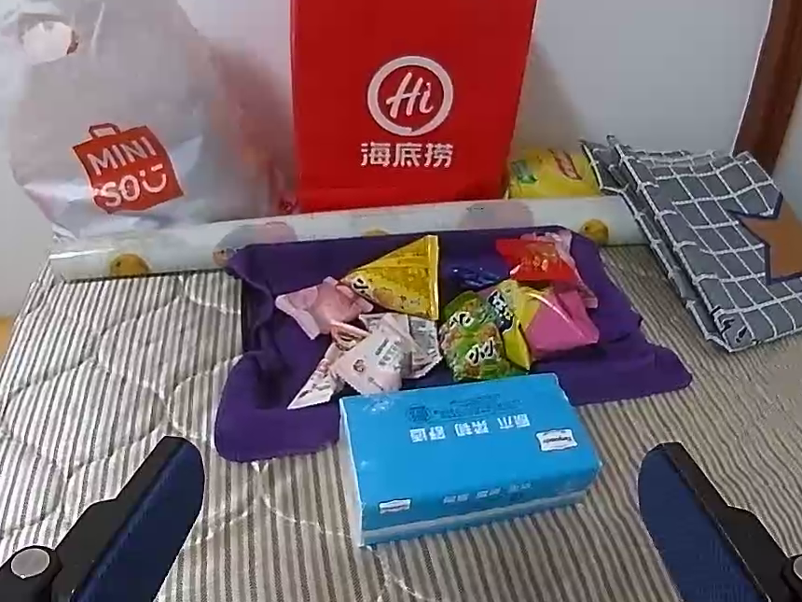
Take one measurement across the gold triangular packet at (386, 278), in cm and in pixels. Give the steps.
Actual span ≈ 7.9 cm
Endpoints: (343, 278), (438, 278)
Span in the image = 438 - 343 = 95 px
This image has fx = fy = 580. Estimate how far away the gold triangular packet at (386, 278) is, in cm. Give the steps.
Distance = focal length * actual span / span in the image = 580 * 7.9 / 95 = 48.2 cm
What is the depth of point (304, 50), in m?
0.491
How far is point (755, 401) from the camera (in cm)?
46.8
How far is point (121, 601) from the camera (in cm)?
7.0
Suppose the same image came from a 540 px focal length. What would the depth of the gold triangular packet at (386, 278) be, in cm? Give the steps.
Distance = focal length * actual span / span in the image = 540 * 7.9 / 95 = 44.9 cm
